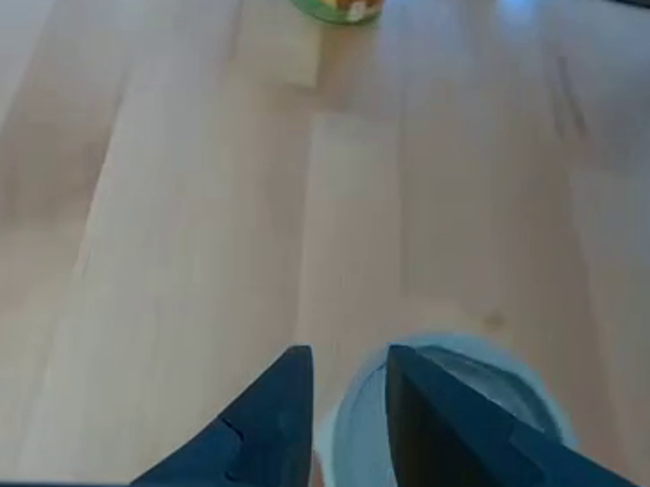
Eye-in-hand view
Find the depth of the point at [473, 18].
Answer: Roughly 38.0 cm from the viewpoint.
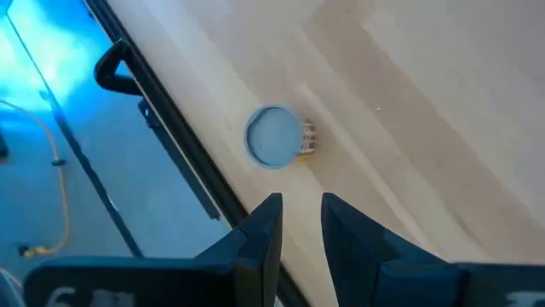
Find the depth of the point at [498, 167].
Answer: Roughly 25.5 cm from the viewpoint.
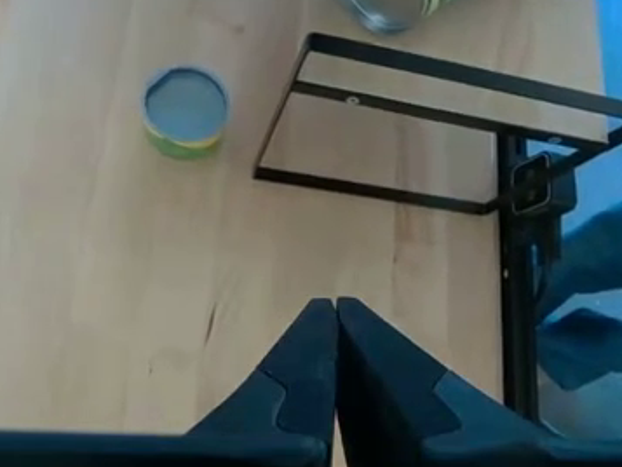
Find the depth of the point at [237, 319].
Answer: Roughly 41.5 cm from the viewpoint.
